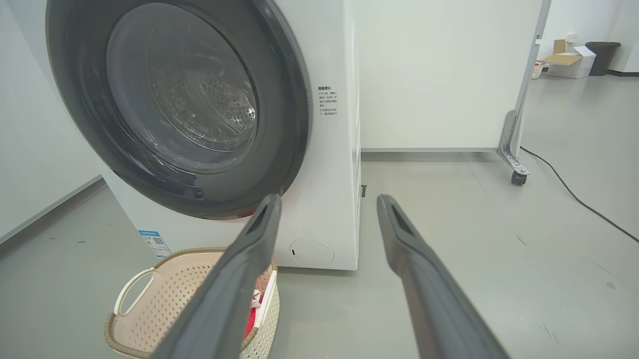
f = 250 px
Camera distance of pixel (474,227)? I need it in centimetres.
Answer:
71.0 centimetres.
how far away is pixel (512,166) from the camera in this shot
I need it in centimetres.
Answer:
86.6 centimetres.
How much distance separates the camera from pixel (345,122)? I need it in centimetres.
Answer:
38.9 centimetres.
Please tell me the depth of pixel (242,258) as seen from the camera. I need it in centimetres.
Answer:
6.9 centimetres.
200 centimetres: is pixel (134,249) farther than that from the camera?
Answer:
No.
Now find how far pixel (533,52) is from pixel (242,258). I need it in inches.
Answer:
42.1 inches.
